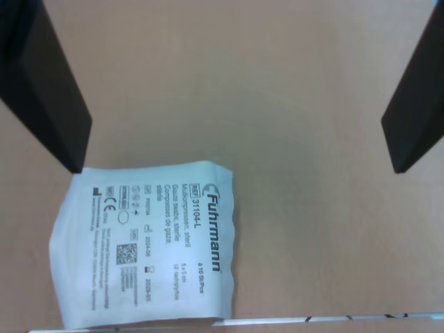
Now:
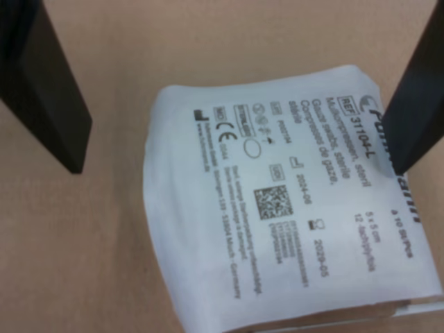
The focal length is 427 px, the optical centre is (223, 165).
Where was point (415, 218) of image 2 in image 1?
[214, 268]
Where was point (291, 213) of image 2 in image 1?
[135, 261]
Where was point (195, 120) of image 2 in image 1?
[93, 195]
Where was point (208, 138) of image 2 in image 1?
[97, 208]
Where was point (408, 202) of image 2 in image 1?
[213, 257]
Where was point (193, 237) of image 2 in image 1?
[74, 272]
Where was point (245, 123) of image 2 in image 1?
[125, 199]
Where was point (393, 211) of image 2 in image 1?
[199, 264]
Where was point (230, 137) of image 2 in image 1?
[111, 208]
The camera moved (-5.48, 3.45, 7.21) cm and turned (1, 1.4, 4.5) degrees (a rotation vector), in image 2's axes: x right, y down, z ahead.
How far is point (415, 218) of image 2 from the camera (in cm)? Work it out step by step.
Match in image 1: (214, 268)
Lens distortion: small
Corrected for the turn = (214, 268) rotated by (-1, -1.4, -4.5) degrees = (212, 277)
Disparity in x = 212 - 415 = -203 px
Pixels from centre = 212 - 223 = -11 px
Depth = (focal length * move right - pixels from centre * move ahead) / disparity = (427 * (-5.48) - (-11) * 7.21) / (-203) = (-2339.96 - (-79.31)) / (-203) = -2260.65 / (-203) = 11.1 cm
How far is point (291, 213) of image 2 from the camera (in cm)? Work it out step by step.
Match in image 1: (135, 261)
Lens distortion: small
Corrected for the turn = (135, 261) rotated by (-1, -1.4, -4.5) degrees = (132, 276)
Disparity in x = 132 - 291 = -159 px
Pixels from centre = 132 - 223 = -91 px
Depth = (focal length * move right - pixels from centre * move ahead) / disparity = (427 * (-5.48) - (-91) * 7.21) / (-159) = (-2339.96 - (-656.11)) / (-159) = -1683.85 / (-159) = 10.6 cm
